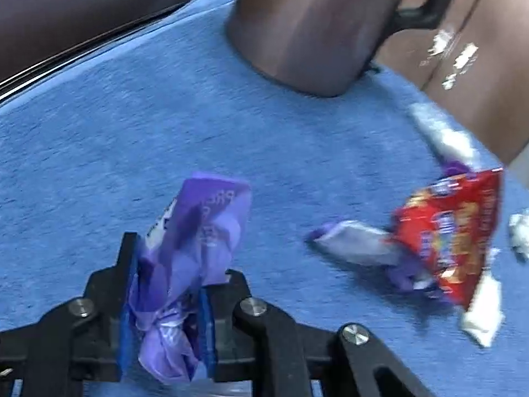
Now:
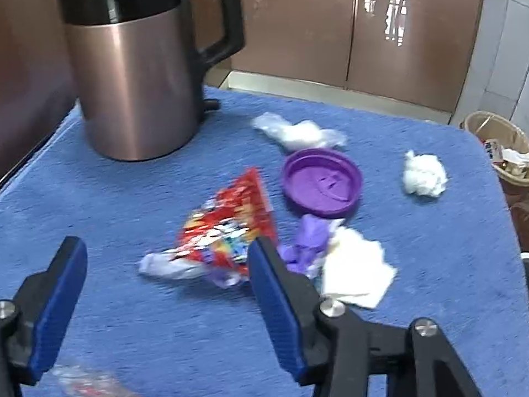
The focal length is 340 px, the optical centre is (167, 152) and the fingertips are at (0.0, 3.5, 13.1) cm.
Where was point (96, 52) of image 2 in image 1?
out of view
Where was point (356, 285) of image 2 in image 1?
[484, 321]
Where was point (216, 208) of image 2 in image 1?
[447, 194]
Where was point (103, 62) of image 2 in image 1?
out of view
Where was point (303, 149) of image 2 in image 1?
[456, 160]
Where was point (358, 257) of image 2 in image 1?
[488, 293]
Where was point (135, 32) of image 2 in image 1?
out of view
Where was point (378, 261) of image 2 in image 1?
[497, 303]
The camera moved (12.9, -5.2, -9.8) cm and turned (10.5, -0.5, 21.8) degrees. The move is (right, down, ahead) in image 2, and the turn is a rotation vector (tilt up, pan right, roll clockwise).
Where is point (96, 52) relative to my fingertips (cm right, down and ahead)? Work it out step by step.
Same point in image 1: out of view, so can't triangulate
Estimated depth ≈ 32.2 cm
Right of the camera ≈ -7.0 cm
Down from the camera ≈ -10.0 cm
From the fingertips = (right, down, depth) − fingertips = (-7.0, -10.0, 32.2) − (0.0, 3.5, 13.1) = (-7.0, -13.5, 19.1) cm
Between the fingers? no
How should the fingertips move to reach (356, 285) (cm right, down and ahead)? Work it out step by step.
Same point in image 1: (484, 321)
Lens distortion: too large to triangulate
Estimated depth ≈ 22.5 cm
Right of the camera ≈ 15.1 cm
Down from the camera ≈ 10.5 cm
From the fingertips = (right, down, depth) − fingertips = (15.1, 10.5, 22.5) − (0.0, 3.5, 13.1) = (15.1, 7.0, 9.4) cm
Between the fingers? no
